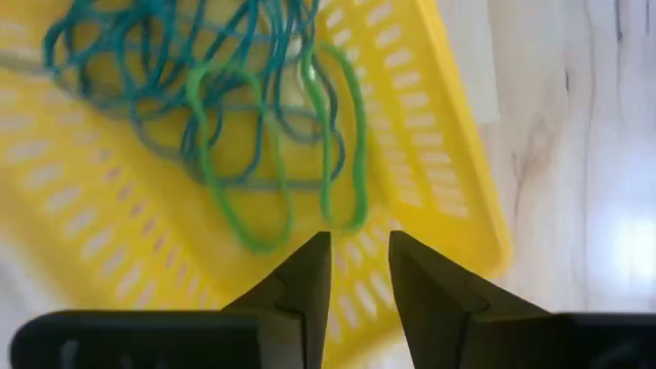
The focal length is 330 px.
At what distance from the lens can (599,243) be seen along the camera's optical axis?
0.20 metres

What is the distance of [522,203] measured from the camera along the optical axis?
7.18 inches

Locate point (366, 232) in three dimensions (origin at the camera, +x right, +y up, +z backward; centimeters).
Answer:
(1.6, -1.9, -14.5)

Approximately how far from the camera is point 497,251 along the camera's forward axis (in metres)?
0.11

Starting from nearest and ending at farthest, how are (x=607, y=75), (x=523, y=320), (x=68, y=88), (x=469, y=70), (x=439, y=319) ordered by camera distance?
(x=523, y=320) → (x=439, y=319) → (x=68, y=88) → (x=469, y=70) → (x=607, y=75)

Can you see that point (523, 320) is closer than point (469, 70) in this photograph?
Yes

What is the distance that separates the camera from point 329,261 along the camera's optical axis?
88 mm

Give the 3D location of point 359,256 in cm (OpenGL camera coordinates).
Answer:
(1.2, -2.9, -13.8)

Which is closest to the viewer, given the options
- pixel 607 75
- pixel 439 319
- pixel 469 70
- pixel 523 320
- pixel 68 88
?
pixel 523 320

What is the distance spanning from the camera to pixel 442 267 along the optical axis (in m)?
0.08

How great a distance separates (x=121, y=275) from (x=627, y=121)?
27.4 cm

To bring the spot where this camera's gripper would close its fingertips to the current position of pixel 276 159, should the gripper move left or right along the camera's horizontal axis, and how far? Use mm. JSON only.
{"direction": "left", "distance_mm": 33}

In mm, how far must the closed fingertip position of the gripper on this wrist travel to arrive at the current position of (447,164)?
39

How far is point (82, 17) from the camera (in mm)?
110

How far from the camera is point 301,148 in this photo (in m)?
0.14

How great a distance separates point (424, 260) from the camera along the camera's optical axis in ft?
0.27

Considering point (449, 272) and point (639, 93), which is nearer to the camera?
point (449, 272)

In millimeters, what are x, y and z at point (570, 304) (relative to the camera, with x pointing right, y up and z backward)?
(152, -74, -209)

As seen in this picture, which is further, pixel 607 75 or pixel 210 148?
pixel 607 75

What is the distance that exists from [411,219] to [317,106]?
2.38 inches

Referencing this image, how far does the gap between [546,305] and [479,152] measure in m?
0.16

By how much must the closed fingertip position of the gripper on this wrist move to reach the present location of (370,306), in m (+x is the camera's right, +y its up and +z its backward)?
(0.004, -0.025, -0.013)

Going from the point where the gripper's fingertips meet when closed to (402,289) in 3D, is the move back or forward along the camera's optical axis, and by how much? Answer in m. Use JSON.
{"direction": "back", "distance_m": 0.017}

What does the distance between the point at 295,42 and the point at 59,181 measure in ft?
0.34

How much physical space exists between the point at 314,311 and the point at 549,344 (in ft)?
0.14

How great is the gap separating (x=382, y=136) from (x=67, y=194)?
12.3cm

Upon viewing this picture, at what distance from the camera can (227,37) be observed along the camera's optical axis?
12.3 centimetres
